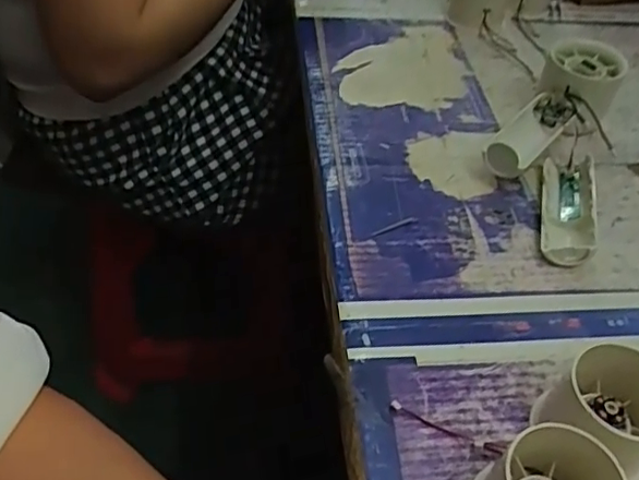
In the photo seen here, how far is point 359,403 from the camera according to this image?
1.073ft

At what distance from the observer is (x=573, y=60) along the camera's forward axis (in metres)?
0.483

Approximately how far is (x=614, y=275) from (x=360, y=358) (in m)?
0.177

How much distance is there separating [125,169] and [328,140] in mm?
274

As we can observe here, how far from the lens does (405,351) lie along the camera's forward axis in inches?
13.80

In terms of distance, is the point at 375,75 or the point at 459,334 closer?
the point at 459,334

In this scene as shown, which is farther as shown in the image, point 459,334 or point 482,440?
point 459,334

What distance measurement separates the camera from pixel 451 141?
0.476 metres

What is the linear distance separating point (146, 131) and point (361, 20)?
0.234 meters

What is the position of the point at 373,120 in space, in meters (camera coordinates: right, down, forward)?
(0.042, -0.092, 0.490)

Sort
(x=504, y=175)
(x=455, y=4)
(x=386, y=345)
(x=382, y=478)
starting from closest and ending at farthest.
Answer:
(x=382, y=478) < (x=386, y=345) < (x=504, y=175) < (x=455, y=4)

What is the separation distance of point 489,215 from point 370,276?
10.3cm

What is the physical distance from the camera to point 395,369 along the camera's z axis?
0.344 meters

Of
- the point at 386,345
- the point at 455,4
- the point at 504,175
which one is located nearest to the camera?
the point at 386,345

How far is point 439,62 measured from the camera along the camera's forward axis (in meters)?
0.553

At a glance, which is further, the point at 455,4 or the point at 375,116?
the point at 455,4

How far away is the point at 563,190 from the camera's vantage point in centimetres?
44.4

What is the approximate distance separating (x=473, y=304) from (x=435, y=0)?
1.216 feet

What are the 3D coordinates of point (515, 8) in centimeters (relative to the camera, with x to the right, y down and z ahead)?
(18.7, -22.2, 60.6)

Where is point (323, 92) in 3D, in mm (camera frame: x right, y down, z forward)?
(3, -119, 509)

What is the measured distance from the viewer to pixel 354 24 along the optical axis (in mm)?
584

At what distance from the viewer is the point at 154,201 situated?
0.682 meters

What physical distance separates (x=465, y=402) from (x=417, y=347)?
0.039 m
